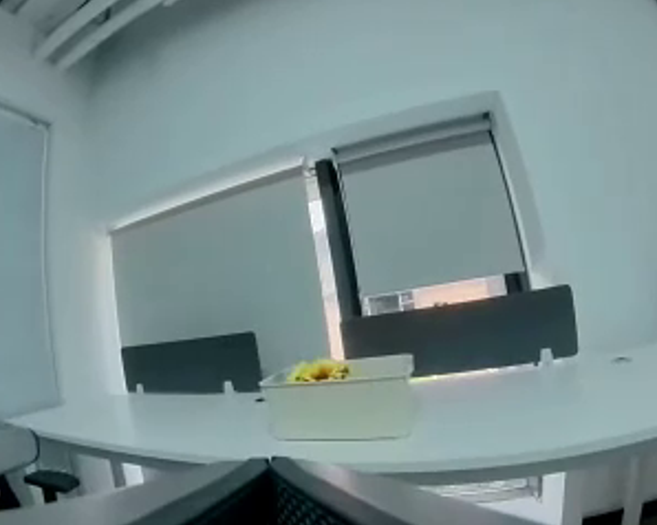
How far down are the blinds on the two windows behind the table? The blinds are pulled most or all of the way down.
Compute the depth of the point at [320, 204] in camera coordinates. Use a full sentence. The depth of the point at [320, 204] is 1.56 metres.
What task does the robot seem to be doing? Reaching for a bin or the yellow item in it
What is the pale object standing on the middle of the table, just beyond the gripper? It is a white, open-topped bin.
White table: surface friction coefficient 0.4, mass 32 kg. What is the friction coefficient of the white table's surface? The friction coefficient of the table's surface is 0.4.
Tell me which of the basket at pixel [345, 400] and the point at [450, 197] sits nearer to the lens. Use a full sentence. Between the basket at pixel [345, 400] and the point at [450, 197], the one that comes first in depth is the basket at pixel [345, 400].
